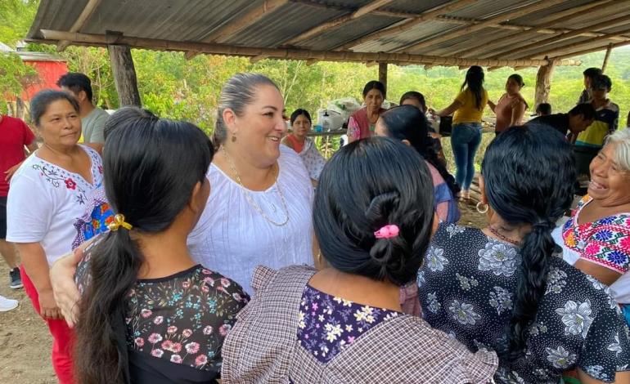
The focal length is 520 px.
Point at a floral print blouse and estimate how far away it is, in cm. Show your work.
Pixel: (177, 322)
Edge pixels: (79, 289), (235, 320)
Apparent span = sqrt((235 - 79)**2 + (320 - 289)**2) = 159 px
Real span ~ 35.0 cm
Distance from the camera = focal length * real span / apparent span = 520 * 35.0 / 159 = 114.5 cm
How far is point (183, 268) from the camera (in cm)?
119.1
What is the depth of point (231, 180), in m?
1.65
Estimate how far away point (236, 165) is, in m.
1.69
